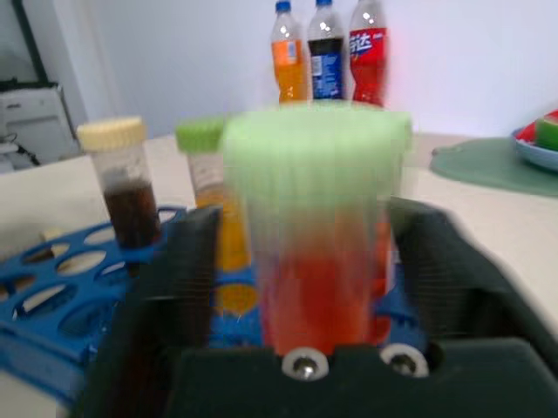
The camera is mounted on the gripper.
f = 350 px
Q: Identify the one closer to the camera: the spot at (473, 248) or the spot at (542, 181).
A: The spot at (473, 248)
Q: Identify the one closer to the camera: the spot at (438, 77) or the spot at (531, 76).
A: The spot at (531, 76)
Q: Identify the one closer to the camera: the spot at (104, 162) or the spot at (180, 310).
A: The spot at (180, 310)
